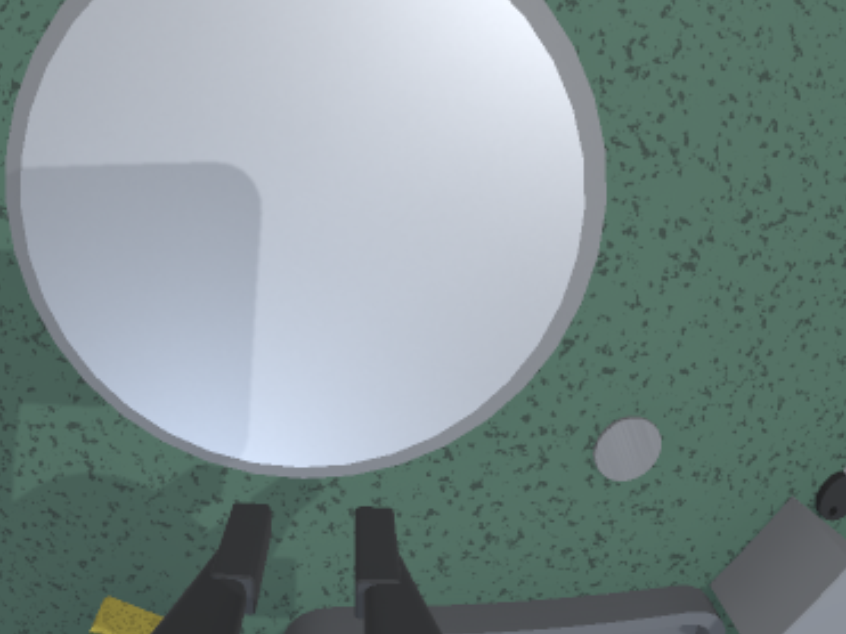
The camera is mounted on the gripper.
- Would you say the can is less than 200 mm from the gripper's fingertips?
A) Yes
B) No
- A) Yes
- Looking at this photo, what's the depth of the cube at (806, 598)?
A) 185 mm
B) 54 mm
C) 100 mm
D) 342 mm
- A) 185 mm
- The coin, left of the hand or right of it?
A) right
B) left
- A) right
